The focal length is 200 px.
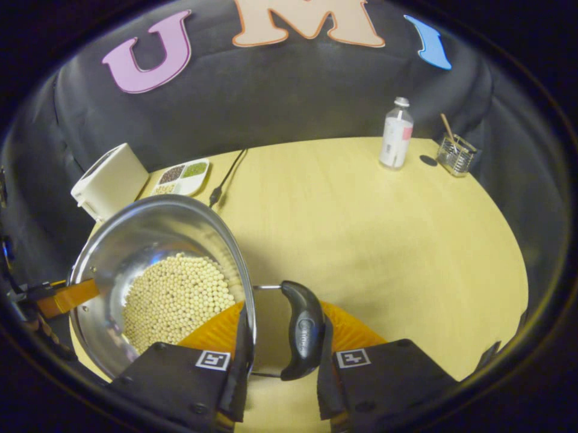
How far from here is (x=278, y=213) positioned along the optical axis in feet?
1.163

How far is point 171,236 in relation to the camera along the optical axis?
8.24 inches

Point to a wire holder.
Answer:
(455, 155)

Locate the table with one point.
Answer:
(374, 240)

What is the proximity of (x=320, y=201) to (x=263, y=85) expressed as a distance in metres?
0.343

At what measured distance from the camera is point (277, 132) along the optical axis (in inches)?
19.22

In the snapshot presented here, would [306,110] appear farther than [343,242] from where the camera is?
Yes

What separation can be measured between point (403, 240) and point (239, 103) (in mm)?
496

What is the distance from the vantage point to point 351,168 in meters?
0.421

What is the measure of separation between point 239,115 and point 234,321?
1.652 ft

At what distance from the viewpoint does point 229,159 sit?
1.641ft

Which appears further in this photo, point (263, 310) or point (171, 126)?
point (171, 126)

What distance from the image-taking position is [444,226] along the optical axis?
29.0cm

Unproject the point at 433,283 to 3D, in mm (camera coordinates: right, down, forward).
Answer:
(232, 118, 227)

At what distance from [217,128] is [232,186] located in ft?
0.675

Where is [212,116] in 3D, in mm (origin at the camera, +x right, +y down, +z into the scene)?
(-194, -297, 415)

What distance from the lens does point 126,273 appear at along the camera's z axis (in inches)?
7.73

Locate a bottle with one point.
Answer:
[396,133]

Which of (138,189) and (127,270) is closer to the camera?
(127,270)

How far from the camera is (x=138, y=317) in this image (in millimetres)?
160

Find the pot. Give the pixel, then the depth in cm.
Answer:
(152, 240), 21.0 cm
